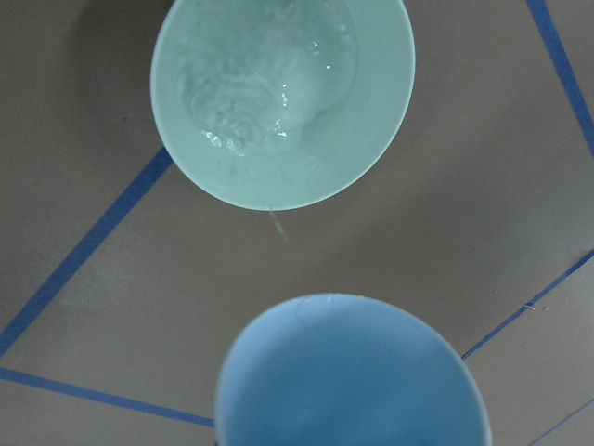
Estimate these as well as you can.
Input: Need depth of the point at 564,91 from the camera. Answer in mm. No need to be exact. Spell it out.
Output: Two hundred ninety-three millimetres
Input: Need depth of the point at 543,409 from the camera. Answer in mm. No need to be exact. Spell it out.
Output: Five hundred ninety millimetres
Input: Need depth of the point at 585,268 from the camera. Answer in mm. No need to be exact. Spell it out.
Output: Four hundred twenty-seven millimetres
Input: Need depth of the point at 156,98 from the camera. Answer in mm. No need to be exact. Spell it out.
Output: One hundred sixty-eight millimetres
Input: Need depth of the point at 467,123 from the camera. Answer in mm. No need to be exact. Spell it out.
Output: Two hundred eighty-two millimetres
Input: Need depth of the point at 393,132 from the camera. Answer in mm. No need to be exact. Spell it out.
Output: Two hundred fifteen millimetres
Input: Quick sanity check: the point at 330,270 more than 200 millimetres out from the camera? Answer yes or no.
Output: Yes
